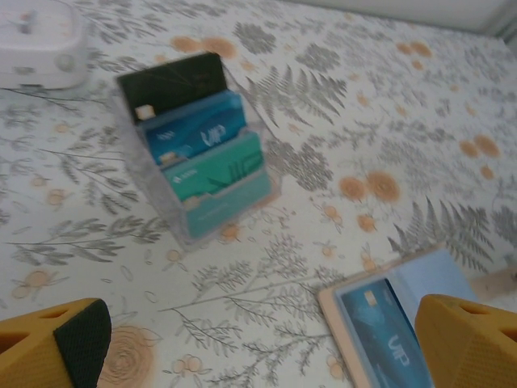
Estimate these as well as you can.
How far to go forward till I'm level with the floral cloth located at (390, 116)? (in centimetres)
About 34.8 centimetres.
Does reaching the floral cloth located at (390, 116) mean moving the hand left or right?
Right.
